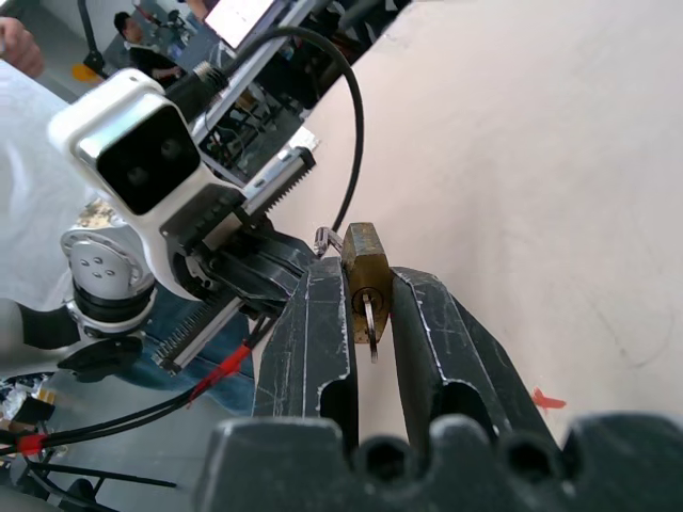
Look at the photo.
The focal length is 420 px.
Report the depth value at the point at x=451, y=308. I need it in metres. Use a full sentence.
The point at x=451, y=308 has a depth from the camera of 0.075 m.

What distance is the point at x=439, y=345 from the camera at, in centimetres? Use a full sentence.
Looking through the camera, the point at x=439, y=345 is about 6.6 cm away.

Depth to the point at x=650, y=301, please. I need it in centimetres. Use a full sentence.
The point at x=650, y=301 is at a depth of 17.0 cm.

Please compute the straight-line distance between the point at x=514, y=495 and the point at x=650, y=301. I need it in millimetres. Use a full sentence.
A straight line from the point at x=514, y=495 to the point at x=650, y=301 would be 163 mm long.

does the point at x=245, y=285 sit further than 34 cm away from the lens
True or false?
false

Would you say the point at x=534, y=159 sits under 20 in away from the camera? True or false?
true

